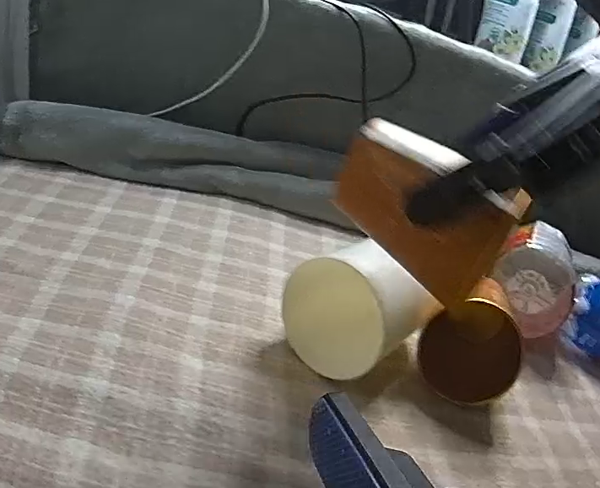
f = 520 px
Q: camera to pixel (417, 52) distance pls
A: about 18.9 inches
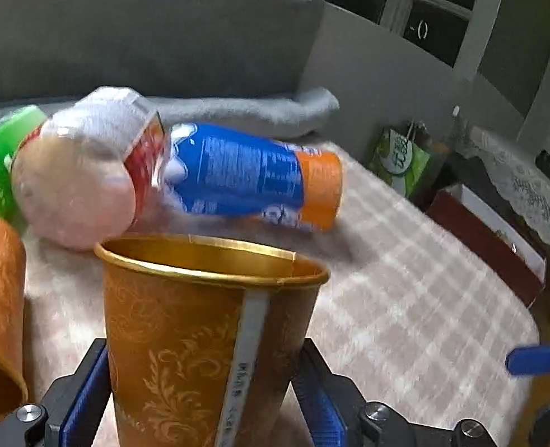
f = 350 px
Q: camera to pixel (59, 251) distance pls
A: about 7.3 inches
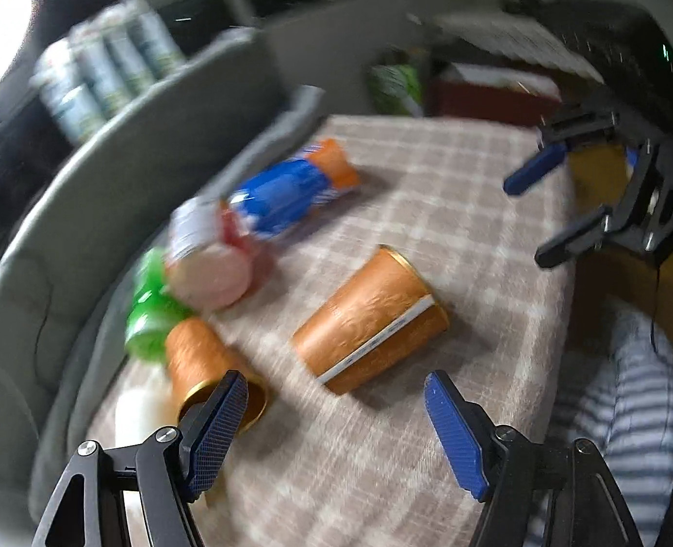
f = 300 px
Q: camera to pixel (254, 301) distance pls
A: about 11.2 inches
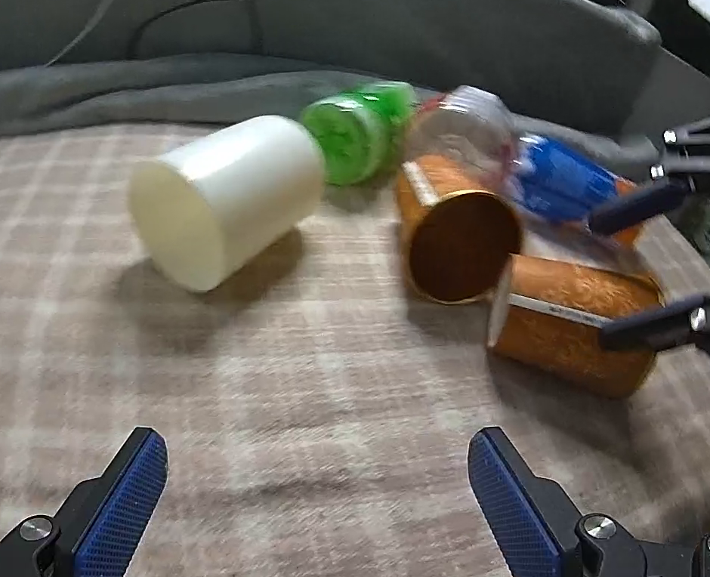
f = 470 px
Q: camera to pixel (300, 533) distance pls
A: about 6.2 inches
